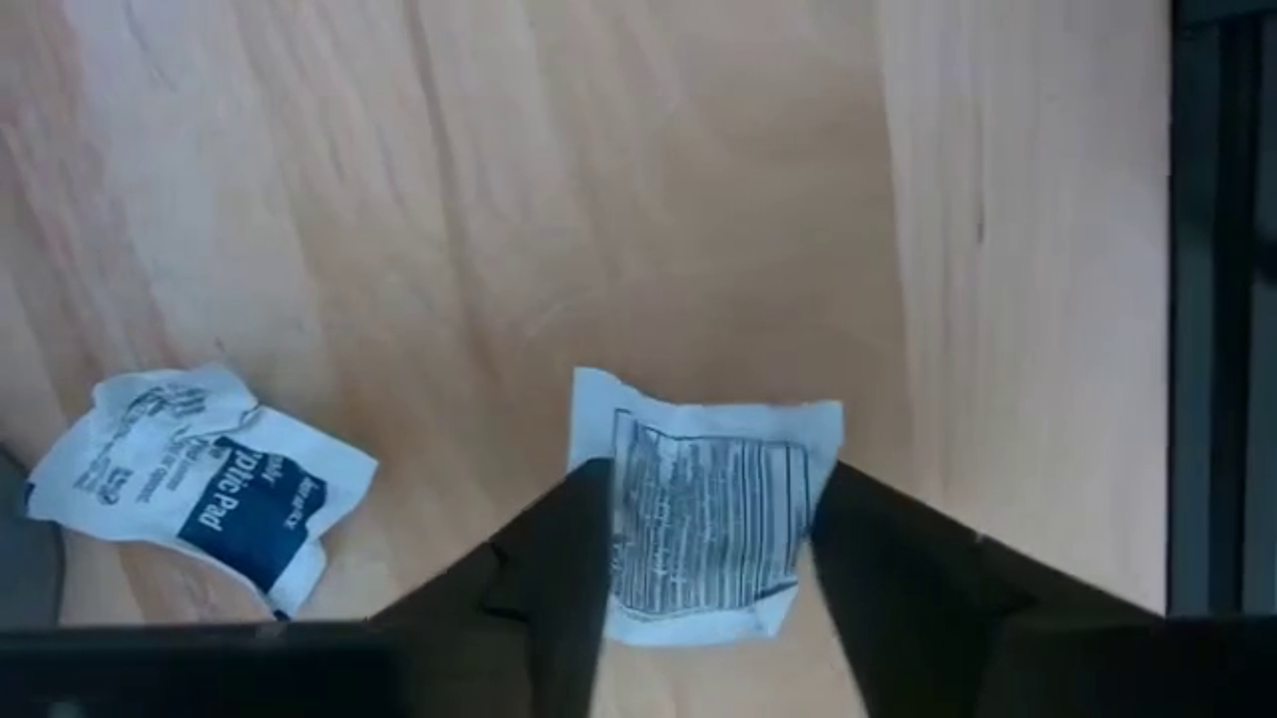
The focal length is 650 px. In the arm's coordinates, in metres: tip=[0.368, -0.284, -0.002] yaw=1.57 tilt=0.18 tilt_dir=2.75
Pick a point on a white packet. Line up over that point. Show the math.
White packet: at (709, 523)
Spot straight below the gripper: (703, 477)
Offset right in the picture ≈ -0.001 m
Offset up in the picture ≈ -0.002 m
Picture right, in the arm's axes = (cos(yaw), sin(yaw)) = (cos(1.57), sin(1.57)) = (0.001, 1.000)
Picture up, in the arm's axes = (-sin(yaw), cos(yaw)) = (-1.000, 0.001)
Move = offset right × picture right + offset up × picture up = -0.001 × (0.001, 1.000) + (-0.002) × (-1.000, 0.001) = (0.002, -0.001) m
New position = tip + move = (0.368, -0.284) + (0.002, -0.001) = (0.370, -0.285) m
Distance to move = √(0.002² + (-0.001)²) = 0.002 m
Lined up before moving (within 0.02 m)? 0.002 < 0.02, so yes
